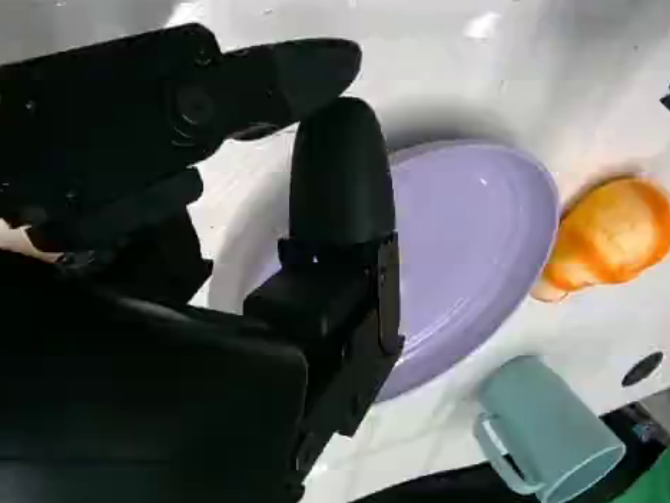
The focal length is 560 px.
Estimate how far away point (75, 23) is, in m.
0.181
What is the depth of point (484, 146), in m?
0.257
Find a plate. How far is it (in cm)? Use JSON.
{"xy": [476, 232], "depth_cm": 32.7}
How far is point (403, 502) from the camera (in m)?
0.888
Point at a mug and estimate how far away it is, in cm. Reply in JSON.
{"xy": [549, 433], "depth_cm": 42.1}
